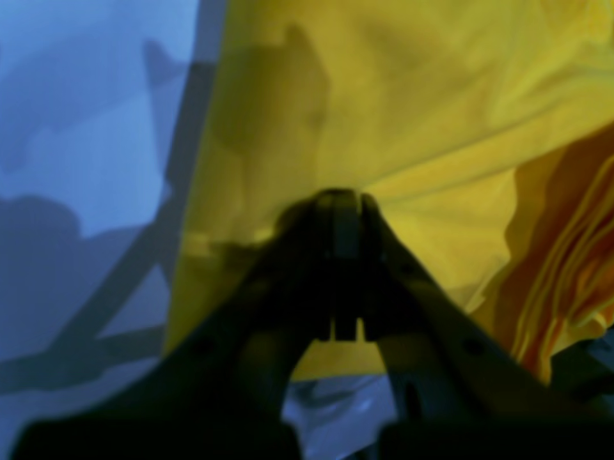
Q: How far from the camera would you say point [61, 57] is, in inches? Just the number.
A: 3
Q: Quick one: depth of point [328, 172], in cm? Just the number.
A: 11
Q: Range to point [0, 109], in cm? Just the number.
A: 8
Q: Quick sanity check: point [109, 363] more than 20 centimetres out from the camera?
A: no
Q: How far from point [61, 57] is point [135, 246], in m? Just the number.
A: 0.05
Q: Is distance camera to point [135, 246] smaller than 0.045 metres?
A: no
